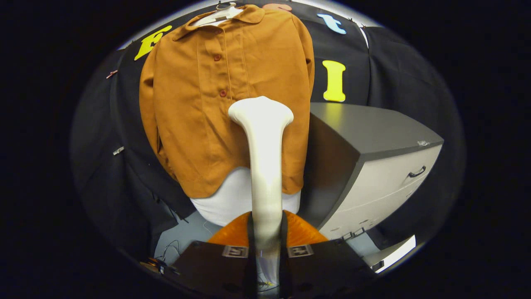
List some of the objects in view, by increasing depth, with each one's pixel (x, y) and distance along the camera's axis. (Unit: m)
1. white mannequin torso: [233, 198]; 0.339 m
2. yellow letter: [334, 92]; 0.654 m

